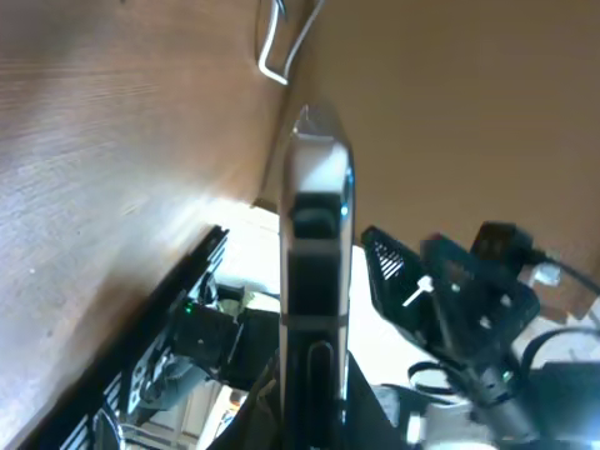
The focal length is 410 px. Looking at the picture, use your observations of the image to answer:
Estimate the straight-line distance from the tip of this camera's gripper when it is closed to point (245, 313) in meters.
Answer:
0.378

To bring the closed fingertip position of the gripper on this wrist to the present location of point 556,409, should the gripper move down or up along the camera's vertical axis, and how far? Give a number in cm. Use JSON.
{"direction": "down", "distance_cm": 10.4}

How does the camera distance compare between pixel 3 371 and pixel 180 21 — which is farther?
pixel 180 21

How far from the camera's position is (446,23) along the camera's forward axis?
0.748 meters

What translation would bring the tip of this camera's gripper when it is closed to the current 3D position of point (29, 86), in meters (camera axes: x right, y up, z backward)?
(-0.125, 0.096, -0.091)

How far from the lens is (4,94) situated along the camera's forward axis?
0.575 ft

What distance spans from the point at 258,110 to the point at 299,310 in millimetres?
593

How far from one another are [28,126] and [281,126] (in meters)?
0.734

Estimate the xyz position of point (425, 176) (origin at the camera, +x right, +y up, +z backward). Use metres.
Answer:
(0.267, 0.102, -0.849)

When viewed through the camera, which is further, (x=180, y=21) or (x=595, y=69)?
(x=595, y=69)

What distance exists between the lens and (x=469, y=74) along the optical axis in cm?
76.5

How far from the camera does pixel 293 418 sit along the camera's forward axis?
0.211 ft

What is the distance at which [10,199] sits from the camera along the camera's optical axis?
19.8cm

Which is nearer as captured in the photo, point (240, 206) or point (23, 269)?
point (23, 269)

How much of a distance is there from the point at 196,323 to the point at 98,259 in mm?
177

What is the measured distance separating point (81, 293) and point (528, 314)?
306 mm

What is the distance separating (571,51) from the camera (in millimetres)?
714

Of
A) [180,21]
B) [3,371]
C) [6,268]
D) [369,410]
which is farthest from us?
[180,21]

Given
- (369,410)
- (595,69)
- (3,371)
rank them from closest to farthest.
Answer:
1. (369,410)
2. (3,371)
3. (595,69)

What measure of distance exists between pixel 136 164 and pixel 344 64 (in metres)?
0.619

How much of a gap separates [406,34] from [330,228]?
0.825m

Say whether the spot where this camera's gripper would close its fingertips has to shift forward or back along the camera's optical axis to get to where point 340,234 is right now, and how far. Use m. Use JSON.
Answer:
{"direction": "back", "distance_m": 0.033}

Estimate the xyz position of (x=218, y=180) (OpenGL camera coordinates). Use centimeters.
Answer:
(-10.7, 5.9, -54.3)

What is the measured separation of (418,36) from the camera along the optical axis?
0.768 meters

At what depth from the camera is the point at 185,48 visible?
32.1cm

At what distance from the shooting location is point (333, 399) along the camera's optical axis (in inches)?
2.57

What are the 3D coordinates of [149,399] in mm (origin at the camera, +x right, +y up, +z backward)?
(-155, -180, -424)
